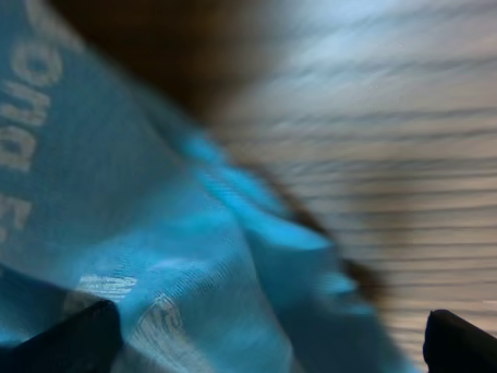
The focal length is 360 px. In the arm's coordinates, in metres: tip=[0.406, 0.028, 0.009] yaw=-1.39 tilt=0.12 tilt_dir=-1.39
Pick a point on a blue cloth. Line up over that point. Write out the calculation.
Blue cloth: at (91, 205)
Where the gripper would land: (266, 288)
Offset right in the image ≈ -0.045 m
Offset up in the image ≈ 0.031 m
Image right, in the arm's axes = (cos(yaw), sin(yaw)) = (cos(-1.39), sin(-1.39)) = (0.180, -0.984)
Image up, in the arm's axes = (-sin(yaw), cos(yaw)) = (0.984, 0.180)
Move = offset right · image right + offset up · image up = -0.045 · (0.180, -0.984) + 0.031 · (0.984, 0.180) = (0.022, 0.050) m
New position = tip + move = (0.406, 0.028) + (0.022, 0.050) = (0.428, 0.078) m
Length of the move = √(0.022² + 0.050²) = 0.055 m
Lined up to begin with (within 0.02 m)? 0.055 ≥ 0.02, so no
